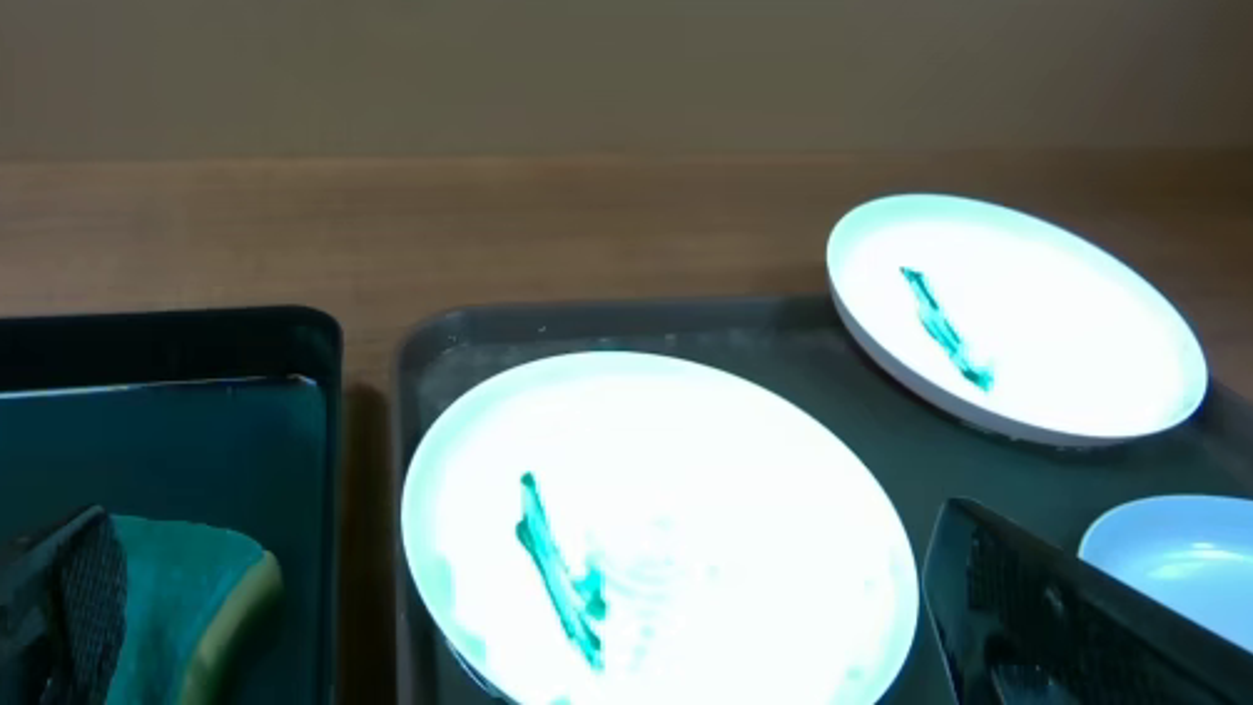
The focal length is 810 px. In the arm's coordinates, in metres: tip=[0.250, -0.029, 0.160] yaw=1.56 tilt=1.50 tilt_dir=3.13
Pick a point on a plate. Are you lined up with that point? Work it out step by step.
Plate: pixel (661, 556)
Going straight down, the gripper lands: below the image
Error right in the image ≈ 0.061 m
Error up in the image ≈ 0.141 m
Image right, in the arm's axes = (cos(yaw), sin(yaw)) = (cos(1.56), sin(1.56)) = (0.011, 1.000)
Image up, in the arm's axes = (-sin(yaw), cos(yaw)) = (-1.000, 0.011)
Move = error right × image right + error up × image up = 0.061 × (0.011, 1.000) + 0.141 × (-1.000, 0.011) = (-0.140, 0.063) m
Target = tip + move = (0.250, -0.029) + (-0.140, 0.063) = (0.110, 0.034) m
Length of the move = √((-0.140)² + 0.063²) = 0.154 m
Lined up (within 0.02 m)? 0.154 ≥ 0.02, so no
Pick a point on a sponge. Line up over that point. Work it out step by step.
Sponge: pixel (203, 571)
Going straight down, the gripper lands: below the image
Error right in the image ≈ -0.091 m
Error up in the image ≈ 0.102 m
Image right, in the arm's axes = (cos(yaw), sin(yaw)) = (cos(1.56), sin(1.56)) = (0.011, 1.000)
Image up, in the arm's axes = (-sin(yaw), cos(yaw)) = (-1.000, 0.011)
Move = error right × image right + error up × image up = -0.091 × (0.011, 1.000) + 0.102 × (-1.000, 0.011) = (-0.103, -0.090) m
Target = tip + move = (0.250, -0.029) + (-0.103, -0.090) = (0.147, -0.119) m
Length of the move = √((-0.103)² + (-0.090)²) = 0.137 m
Lined up already (within 0.02 m)? 0.137 ≥ 0.02, so no
